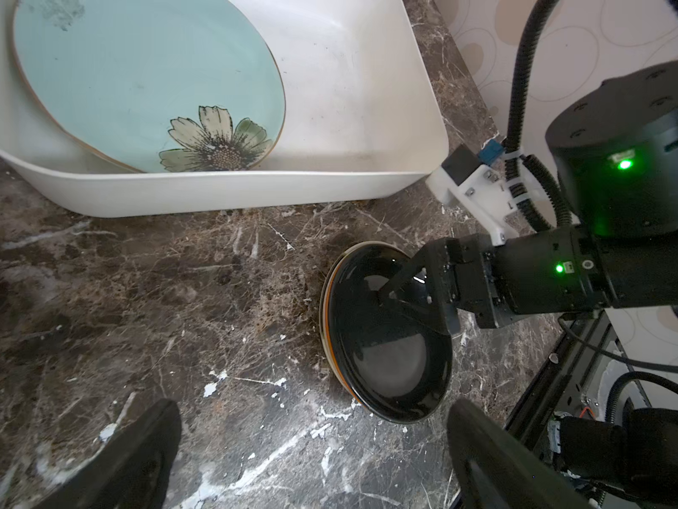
Give me the direct distance from the spot at column 233, row 228 to the spot at column 628, row 257. (in centimetres) Digits only.

27.0

Distance between the spot at column 324, row 290 and the spot at column 107, row 28 please
(in centimetres) Digits only.

27.0

Would the spot at column 628, row 257 be more than 10 centimeters from the camera in this shot?

yes

Depth reading at the spot at column 531, row 186, in centimetres? Digits only.

24.4

What's the z-distance of the spot at column 324, row 290 from the camera, in centimetres? Digits only.

25.8

